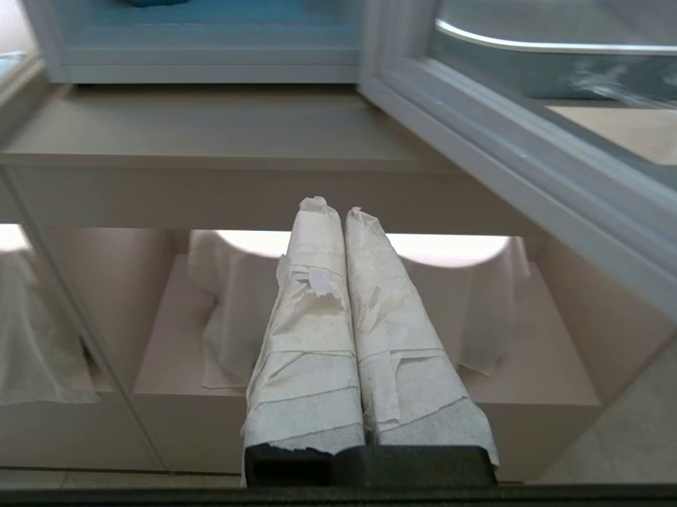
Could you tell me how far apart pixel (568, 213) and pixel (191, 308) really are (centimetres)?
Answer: 74.4 cm
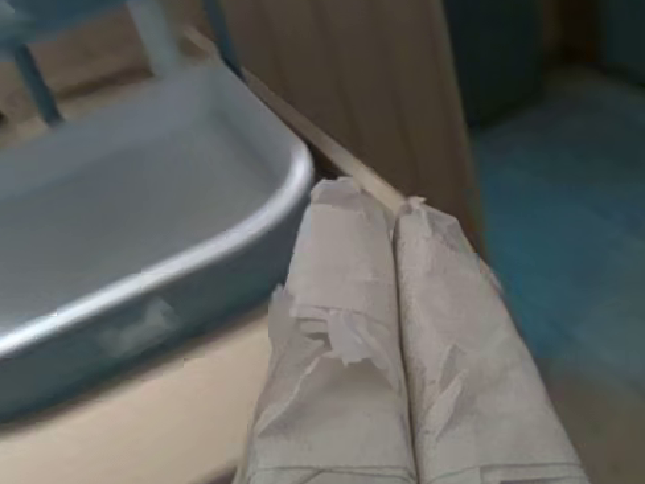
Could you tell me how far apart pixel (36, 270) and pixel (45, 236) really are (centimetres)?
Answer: 5.2 cm
